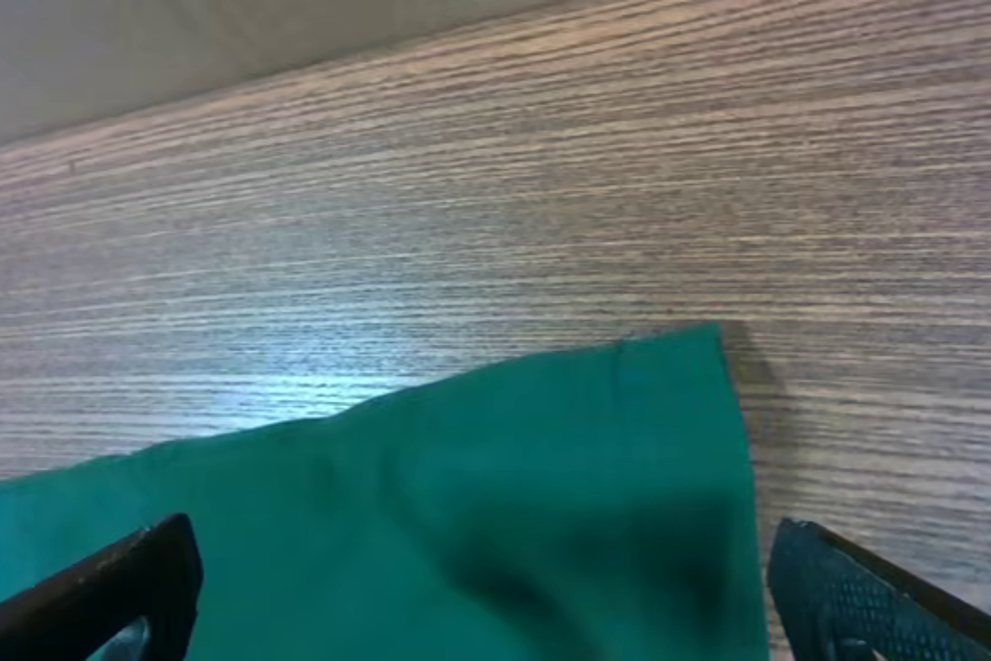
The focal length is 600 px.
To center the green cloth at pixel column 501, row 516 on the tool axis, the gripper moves 1 mm right and 26 mm down.
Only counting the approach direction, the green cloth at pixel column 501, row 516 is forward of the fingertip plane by 36 mm.
